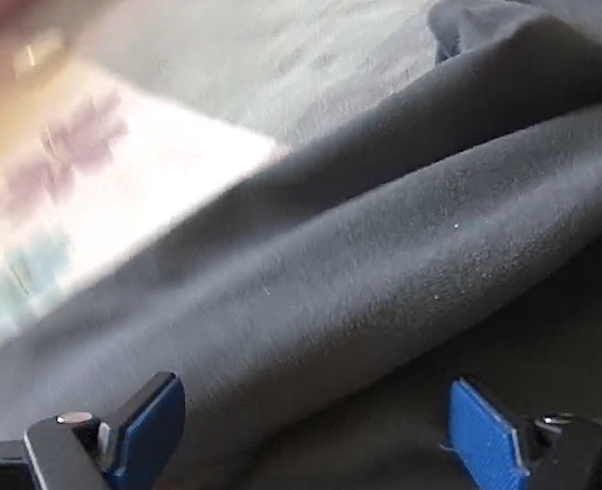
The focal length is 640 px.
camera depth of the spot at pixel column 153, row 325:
21 cm
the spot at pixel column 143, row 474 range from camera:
11 cm
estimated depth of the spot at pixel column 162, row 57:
43 cm
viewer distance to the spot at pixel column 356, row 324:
17 cm
